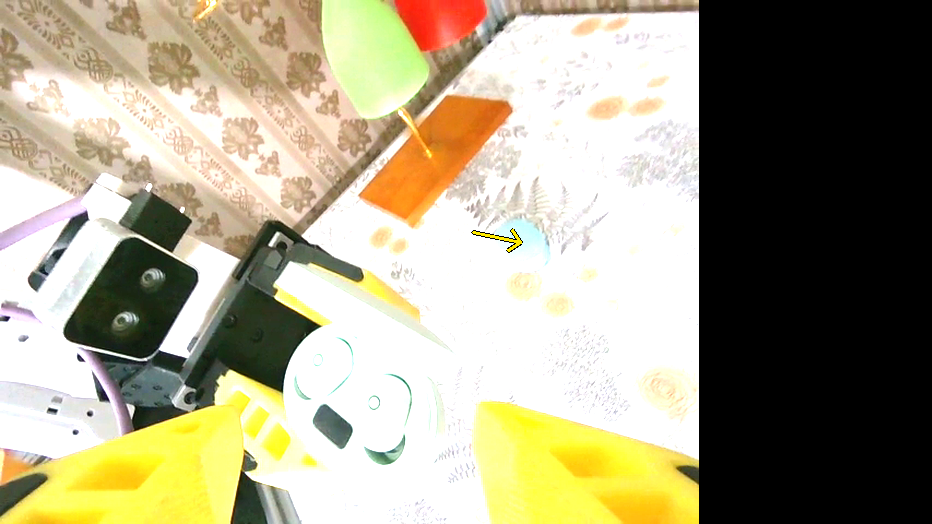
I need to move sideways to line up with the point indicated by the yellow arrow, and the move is 16.6 centimetres right.
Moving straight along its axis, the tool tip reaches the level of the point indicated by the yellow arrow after 31.5 centimetres.
